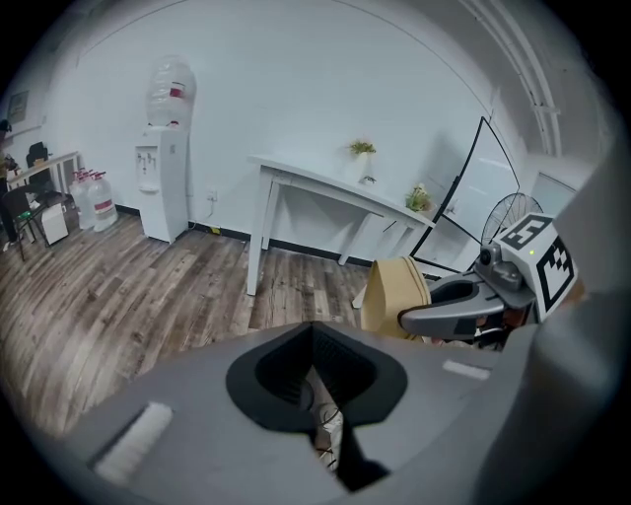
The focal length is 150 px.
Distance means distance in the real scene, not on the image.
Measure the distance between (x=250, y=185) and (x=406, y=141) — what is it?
1.28 meters

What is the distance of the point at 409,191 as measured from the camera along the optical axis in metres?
1.15

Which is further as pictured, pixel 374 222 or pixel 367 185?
pixel 374 222

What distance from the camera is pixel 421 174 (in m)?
1.06

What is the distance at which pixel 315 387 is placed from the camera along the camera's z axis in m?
0.55

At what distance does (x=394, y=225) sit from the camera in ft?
4.39

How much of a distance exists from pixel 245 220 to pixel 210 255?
407 mm

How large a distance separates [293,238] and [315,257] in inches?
11.73

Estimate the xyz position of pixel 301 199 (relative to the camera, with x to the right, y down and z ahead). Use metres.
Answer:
(-0.089, -0.393, 1.141)

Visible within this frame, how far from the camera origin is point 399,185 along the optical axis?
3.674 feet

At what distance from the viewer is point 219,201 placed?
1.08 m

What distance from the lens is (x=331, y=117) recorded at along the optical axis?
81.2 cm

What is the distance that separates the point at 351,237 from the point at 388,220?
1.297ft

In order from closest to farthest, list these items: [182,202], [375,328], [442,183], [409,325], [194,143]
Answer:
[409,325], [375,328], [194,143], [182,202], [442,183]

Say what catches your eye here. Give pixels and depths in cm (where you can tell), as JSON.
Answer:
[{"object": "container", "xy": [394, 297], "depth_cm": 14.2}, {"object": "fan", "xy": [514, 212]}, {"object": "water dispenser", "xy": [163, 169]}, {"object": "white table", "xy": [325, 187], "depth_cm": 54.1}]

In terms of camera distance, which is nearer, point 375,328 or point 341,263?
point 375,328

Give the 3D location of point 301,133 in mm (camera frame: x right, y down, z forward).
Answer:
(-77, -791, 865)

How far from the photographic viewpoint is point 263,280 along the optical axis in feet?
3.30
